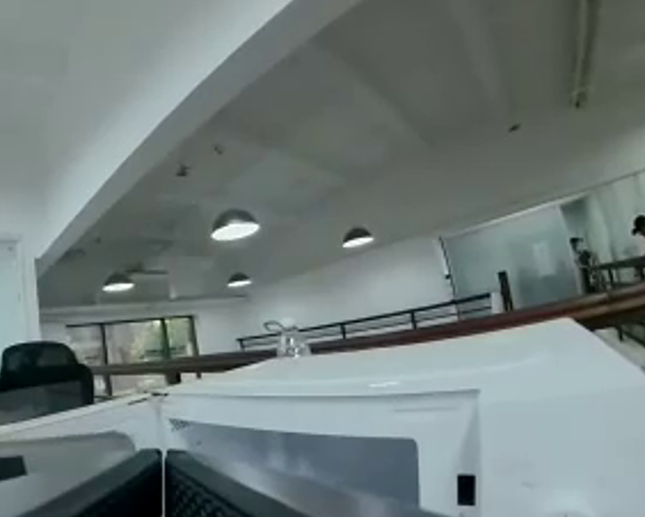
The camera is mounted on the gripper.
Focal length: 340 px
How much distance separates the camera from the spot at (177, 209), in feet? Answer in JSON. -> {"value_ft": 14.5}
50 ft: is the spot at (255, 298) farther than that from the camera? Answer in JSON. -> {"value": false}
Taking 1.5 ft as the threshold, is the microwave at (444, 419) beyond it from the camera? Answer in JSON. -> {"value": false}
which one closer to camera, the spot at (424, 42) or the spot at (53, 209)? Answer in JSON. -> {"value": "spot at (53, 209)"}
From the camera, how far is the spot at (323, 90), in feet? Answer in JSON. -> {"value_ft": 10.9}
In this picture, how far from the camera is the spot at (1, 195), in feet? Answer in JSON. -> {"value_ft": 7.7}
